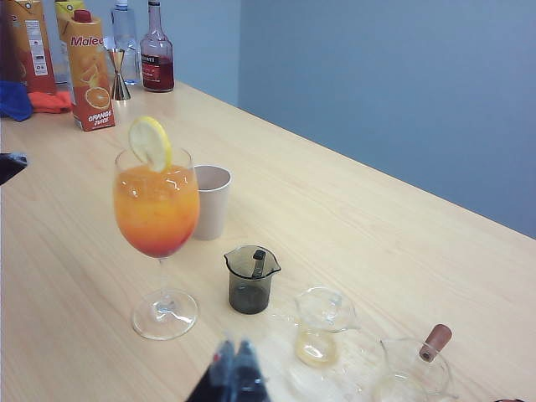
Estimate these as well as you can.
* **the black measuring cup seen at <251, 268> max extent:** 3.1 in.
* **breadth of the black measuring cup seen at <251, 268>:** 2.0 in.
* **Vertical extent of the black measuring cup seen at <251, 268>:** 2.4 in.
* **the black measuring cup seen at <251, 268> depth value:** 17.6 in.
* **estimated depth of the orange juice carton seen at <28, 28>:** 36.1 in.
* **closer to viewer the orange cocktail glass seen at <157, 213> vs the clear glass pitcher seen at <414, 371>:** The orange cocktail glass.
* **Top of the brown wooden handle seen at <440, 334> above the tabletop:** 1.9 in.
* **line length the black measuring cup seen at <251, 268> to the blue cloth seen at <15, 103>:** 31.1 in.
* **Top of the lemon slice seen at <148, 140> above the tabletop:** 8.8 in.
